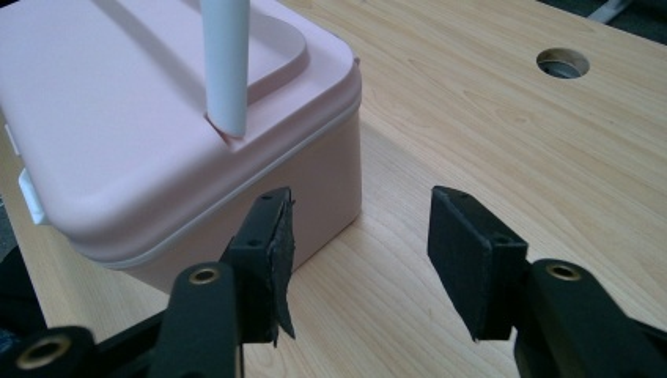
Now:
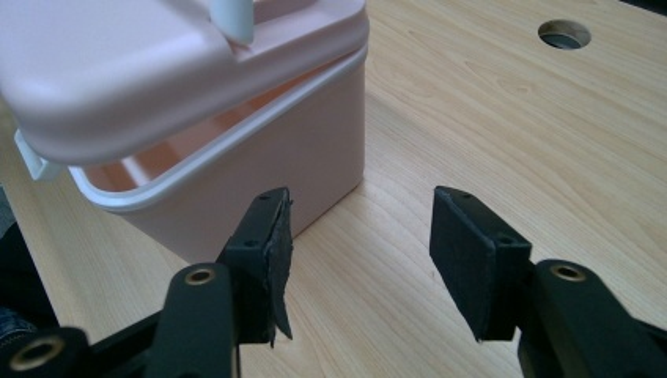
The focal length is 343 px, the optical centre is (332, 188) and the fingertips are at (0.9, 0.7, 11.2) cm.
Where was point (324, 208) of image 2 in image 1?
[322, 242]
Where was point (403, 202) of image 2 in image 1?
[400, 235]
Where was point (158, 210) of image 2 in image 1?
[159, 262]
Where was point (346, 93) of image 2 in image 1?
[340, 140]
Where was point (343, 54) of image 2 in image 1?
[335, 114]
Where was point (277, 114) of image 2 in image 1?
[271, 167]
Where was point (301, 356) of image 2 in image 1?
out of view
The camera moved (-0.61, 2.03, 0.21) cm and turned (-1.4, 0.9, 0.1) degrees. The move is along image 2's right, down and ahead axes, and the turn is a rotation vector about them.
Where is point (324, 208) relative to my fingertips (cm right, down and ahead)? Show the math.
Match in image 1: (322, 242)
Lens distortion: small
Corrected for the turn = (322, 242) rotated by (1.4, -0.9, -0.1) degrees = (317, 233)
Disparity in y = 233 - 208 = 25 px
Pixels from centre = 233 - 188 = 45 px
Depth = (focal length * move down - pixels from centre * move ahead) / disparity = (343 * 2.03 - 45 * 0.21) / 25 = (696.29 - 9.45) / 25 = 686.84 / 25 = 27.5 cm
Right of the camera = (x - centre x) * depth / focal length = (324 - 332) * 27.5 / 343 = -0.6 cm
Down from the camera = (y - centre y) * depth / focal length = (208 - 188) * 27.5 / 343 = 1.6 cm
From the fingertips = (right, down, depth) - fingertips = (-0.6, 1.6, 27.5) - (0.9, 0.7, 11.2) = (-1.5, 0.9, 16.3) cm
Between the fingers? no
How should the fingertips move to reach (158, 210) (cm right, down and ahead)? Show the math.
Match in image 1: (159, 262)
Lens distortion: small
Corrected for the turn = (159, 262) rotated by (1.4, -0.9, -0.1) degrees = (153, 254)
Disparity in y = 254 - 210 = 44 px
Pixels from centre = 254 - 188 = 66 px
Depth = (focal length * move down - pixels from centre * move ahead) / disparity = (343 * 2.03 - 66 * 0.21) / 44 = (696.29 - 13.86) / 44 = 682.43 / 44 = 15.5 cm
Right of the camera = (x - centre x) * depth / focal length = (158 - 332) * 15.5 / 343 = -7.9 cm
Down from the camera = (y - centre y) * depth / focal length = (210 - 188) * 15.5 / 343 = 1.0 cm
From the fingertips = (right, down, depth) - fingertips = (-7.9, 1.0, 15.5) - (0.9, 0.7, 11.2) = (-8.8, 0.3, 4.3) cm
Between the fingers? no
